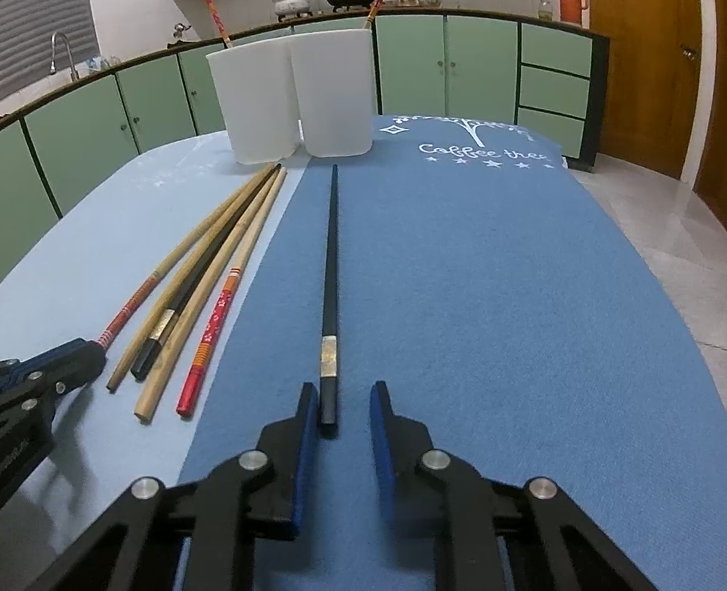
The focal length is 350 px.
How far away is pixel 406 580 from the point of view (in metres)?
0.078

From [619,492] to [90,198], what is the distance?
1.824 ft

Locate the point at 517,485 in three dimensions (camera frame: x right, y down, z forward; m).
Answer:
(0.053, 0.063, 0.097)

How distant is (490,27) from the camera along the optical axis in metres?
1.252

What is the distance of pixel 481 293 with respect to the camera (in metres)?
0.167

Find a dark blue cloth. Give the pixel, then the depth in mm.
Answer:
(487,307), 160 mm

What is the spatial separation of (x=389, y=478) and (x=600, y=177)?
81.85 inches

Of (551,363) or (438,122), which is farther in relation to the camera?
(438,122)

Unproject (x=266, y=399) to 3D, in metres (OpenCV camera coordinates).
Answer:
(-0.037, 0.040, 0.129)

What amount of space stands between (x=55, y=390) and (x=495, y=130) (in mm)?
458

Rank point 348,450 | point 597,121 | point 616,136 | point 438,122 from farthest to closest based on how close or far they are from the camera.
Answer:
point 616,136
point 597,121
point 438,122
point 348,450

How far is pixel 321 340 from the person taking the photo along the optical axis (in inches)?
5.71

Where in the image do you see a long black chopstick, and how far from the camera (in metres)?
[329, 278], 0.175 metres

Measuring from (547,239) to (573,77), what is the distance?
1751mm

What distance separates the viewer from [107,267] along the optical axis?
0.696 ft

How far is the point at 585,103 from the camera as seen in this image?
1319 millimetres

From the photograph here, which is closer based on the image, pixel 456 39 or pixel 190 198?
pixel 190 198

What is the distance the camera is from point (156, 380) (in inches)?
5.08

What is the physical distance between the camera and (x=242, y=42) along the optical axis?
1.646 m
